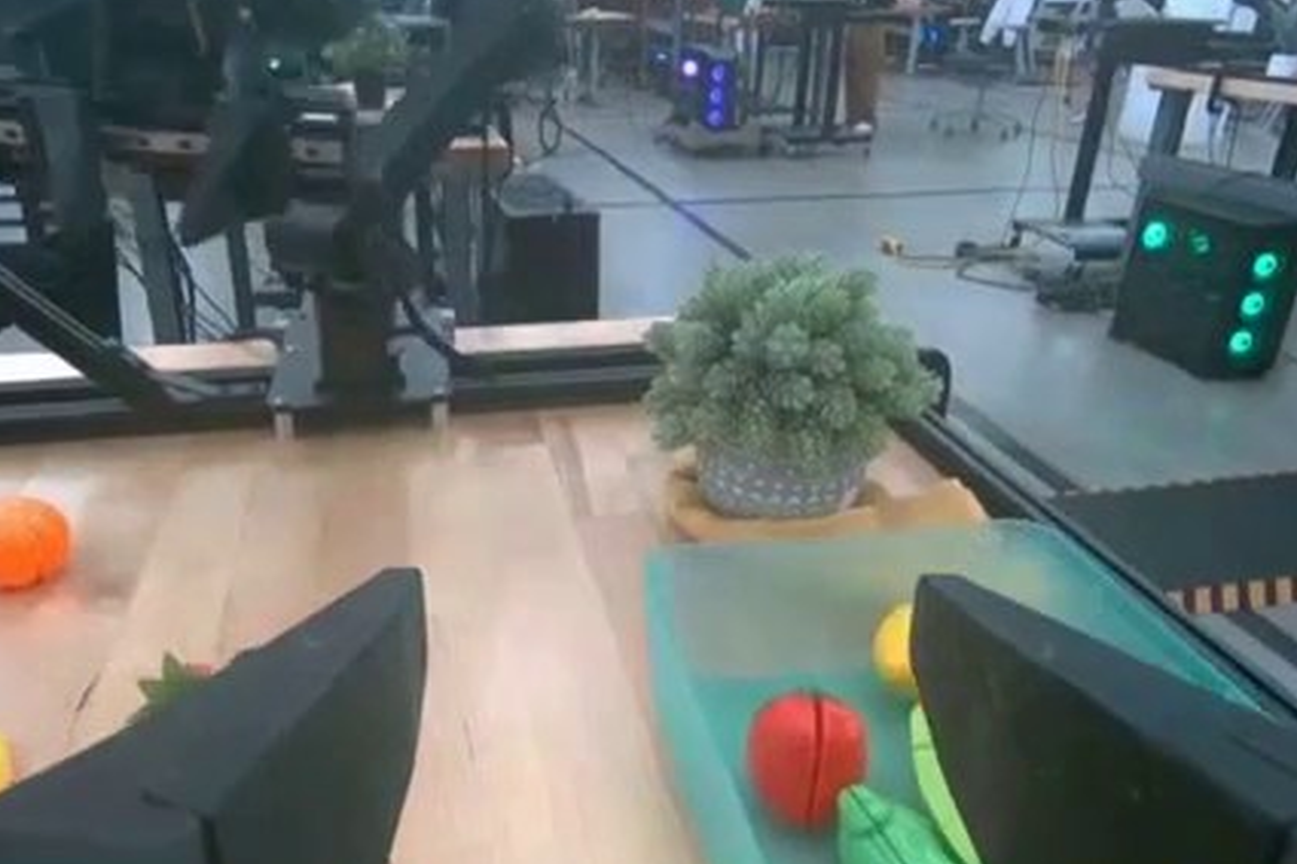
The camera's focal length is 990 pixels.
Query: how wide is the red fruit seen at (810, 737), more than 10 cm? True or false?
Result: false
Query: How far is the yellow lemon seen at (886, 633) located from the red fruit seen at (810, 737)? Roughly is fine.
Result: 9 cm or so.
